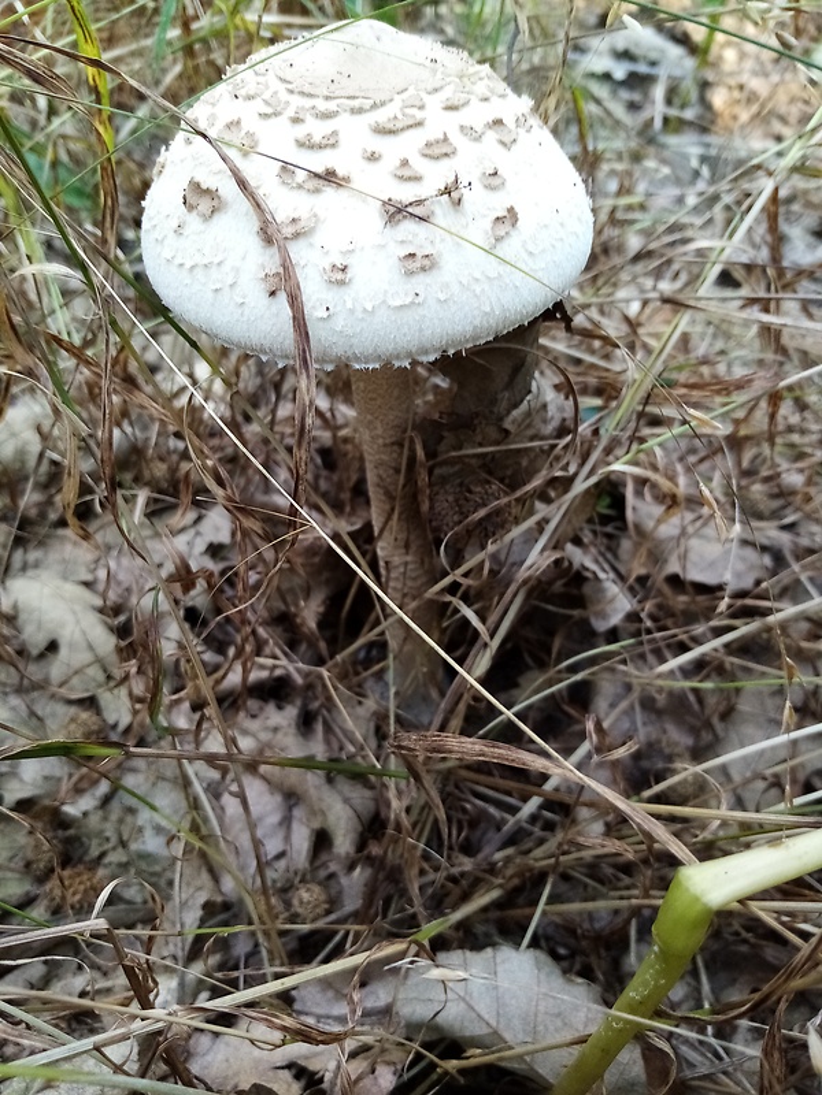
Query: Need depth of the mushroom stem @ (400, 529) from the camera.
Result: roughly 0.311 metres
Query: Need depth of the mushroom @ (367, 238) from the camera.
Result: roughly 0.222 metres
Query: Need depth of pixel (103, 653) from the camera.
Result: roughly 0.302 metres
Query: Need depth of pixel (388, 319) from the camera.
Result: roughly 0.223 metres
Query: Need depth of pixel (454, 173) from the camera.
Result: roughly 0.227 metres
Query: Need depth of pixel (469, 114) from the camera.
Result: roughly 0.236 metres
